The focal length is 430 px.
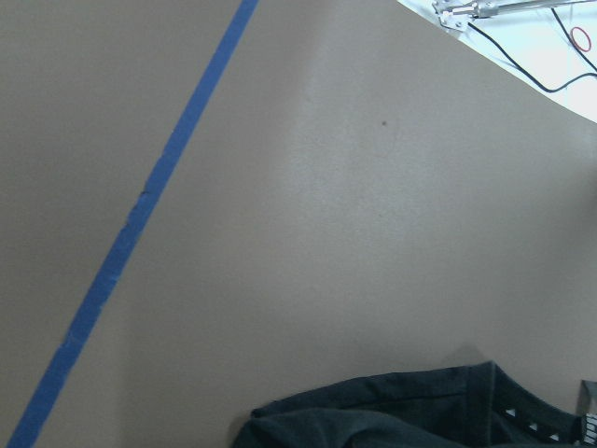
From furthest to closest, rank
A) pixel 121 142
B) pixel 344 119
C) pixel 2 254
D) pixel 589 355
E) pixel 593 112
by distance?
pixel 593 112 > pixel 589 355 > pixel 344 119 > pixel 121 142 > pixel 2 254

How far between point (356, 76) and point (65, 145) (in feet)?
0.65

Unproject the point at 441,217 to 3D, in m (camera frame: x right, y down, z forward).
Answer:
(0.101, -0.006, 0.307)

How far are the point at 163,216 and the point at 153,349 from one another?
0.230ft

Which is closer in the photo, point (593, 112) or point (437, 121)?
point (437, 121)

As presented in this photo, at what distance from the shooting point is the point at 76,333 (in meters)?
0.21

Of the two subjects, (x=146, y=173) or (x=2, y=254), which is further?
(x=146, y=173)

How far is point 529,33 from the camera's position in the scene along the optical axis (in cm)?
59.6

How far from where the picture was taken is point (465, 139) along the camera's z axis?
0.34 meters

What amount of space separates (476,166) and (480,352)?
0.453 feet

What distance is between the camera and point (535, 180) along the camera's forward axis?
0.35m

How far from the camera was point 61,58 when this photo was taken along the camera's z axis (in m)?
0.24

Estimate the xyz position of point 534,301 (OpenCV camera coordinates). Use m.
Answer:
(0.173, 0.055, 0.317)

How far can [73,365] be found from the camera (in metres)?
0.20

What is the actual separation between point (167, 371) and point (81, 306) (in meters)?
0.05

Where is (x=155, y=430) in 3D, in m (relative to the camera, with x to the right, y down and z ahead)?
(-0.068, 0.097, 0.206)

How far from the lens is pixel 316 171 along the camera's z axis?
0.28 meters

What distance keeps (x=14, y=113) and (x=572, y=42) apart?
2.336 ft

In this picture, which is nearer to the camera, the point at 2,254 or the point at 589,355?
the point at 2,254

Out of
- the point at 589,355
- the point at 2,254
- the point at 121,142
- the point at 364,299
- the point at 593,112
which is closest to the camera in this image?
the point at 2,254

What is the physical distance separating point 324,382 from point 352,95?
193 mm

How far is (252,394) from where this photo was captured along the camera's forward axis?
227mm

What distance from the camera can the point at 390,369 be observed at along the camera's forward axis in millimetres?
261
